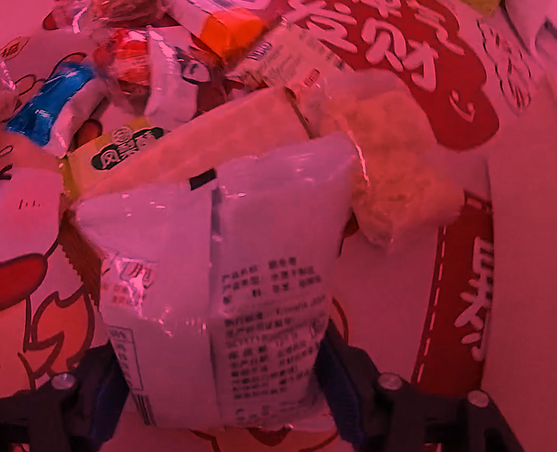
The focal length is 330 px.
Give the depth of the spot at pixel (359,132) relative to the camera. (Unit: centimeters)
Around 15 centimeters
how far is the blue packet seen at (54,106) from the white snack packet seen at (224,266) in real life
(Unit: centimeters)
Around 14 centimeters
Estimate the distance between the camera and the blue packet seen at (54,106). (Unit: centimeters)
Around 14 centimeters
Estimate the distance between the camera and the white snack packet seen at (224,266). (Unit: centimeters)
Around 8 centimeters
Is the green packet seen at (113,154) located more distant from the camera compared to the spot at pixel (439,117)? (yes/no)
No
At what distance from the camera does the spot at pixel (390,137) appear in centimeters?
Around 15 centimeters
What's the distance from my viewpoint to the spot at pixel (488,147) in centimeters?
Around 20 centimeters
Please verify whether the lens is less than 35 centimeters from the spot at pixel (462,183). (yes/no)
Yes
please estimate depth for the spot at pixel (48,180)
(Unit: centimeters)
Around 14 centimeters
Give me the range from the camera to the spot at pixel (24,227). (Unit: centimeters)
Around 13 centimeters
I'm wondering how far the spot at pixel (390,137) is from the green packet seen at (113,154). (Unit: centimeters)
Around 13 centimeters
